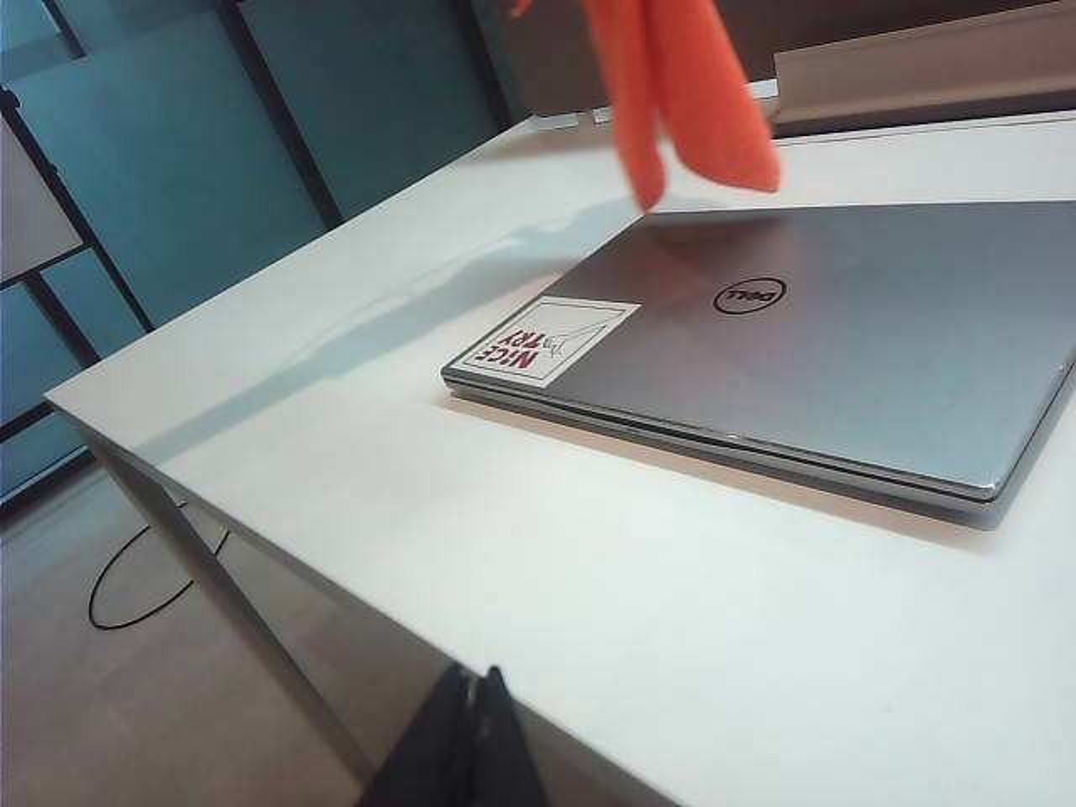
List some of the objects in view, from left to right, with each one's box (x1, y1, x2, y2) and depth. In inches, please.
- whiteboard: [0, 121, 82, 281]; 58.1 in
- silver laptop: [442, 202, 1076, 511]; 13.4 in

